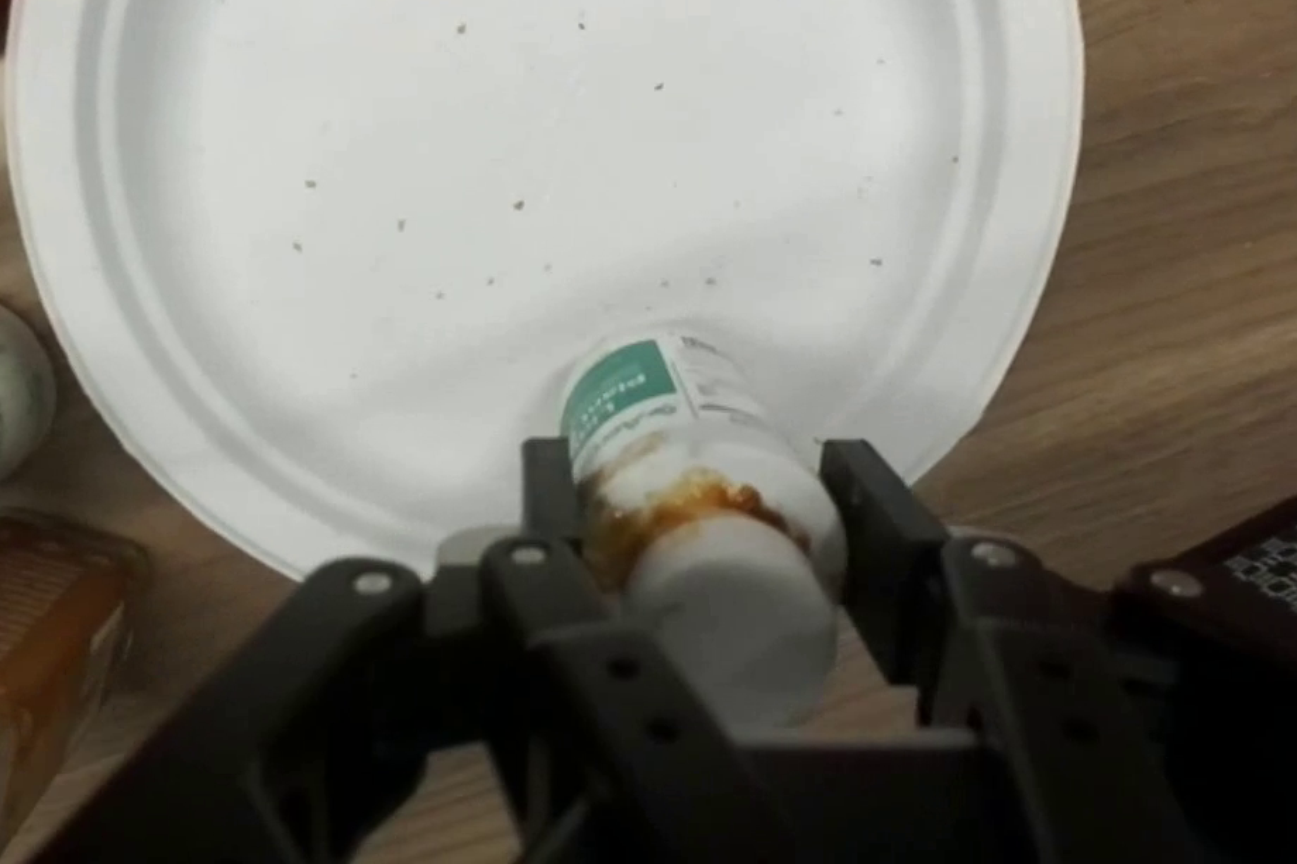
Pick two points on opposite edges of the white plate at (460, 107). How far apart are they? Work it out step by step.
Physical size ≈ 21.8 cm
Edge pixels: (20, 212), (1063, 212)
Size in the image = 1063 - 20 = 1043 px
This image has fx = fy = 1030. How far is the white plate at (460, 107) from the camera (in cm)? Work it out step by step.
Distance = focal length · physical size / size in the image = 1030 · 21.8 / 1043 = 21.5 cm
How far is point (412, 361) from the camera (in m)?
0.240
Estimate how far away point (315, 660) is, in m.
0.104
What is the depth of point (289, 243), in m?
0.233
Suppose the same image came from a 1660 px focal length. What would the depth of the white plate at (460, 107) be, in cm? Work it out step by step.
Distance = focal length · physical size / size in the image = 1660 · 21.8 / 1043 = 34.7 cm
